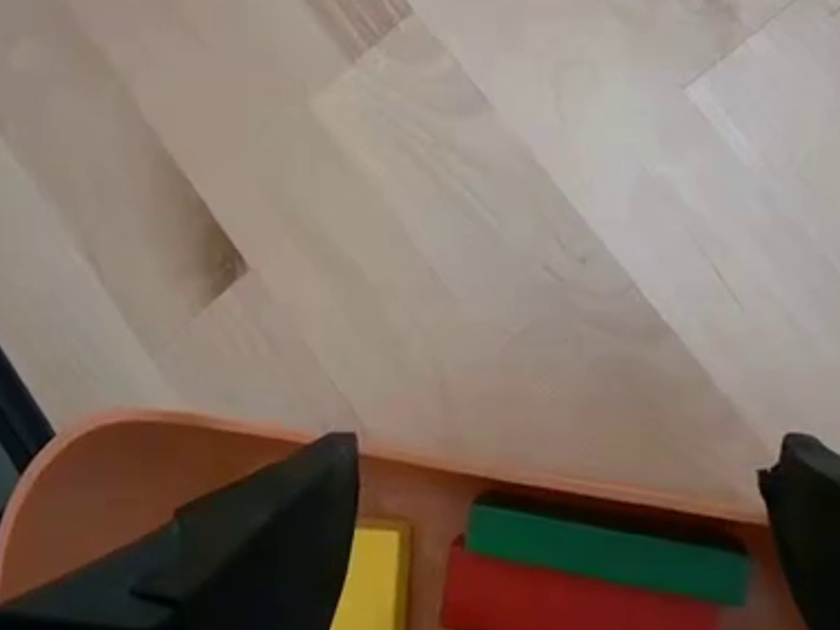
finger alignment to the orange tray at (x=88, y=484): left 11.0 cm, down 3.8 cm
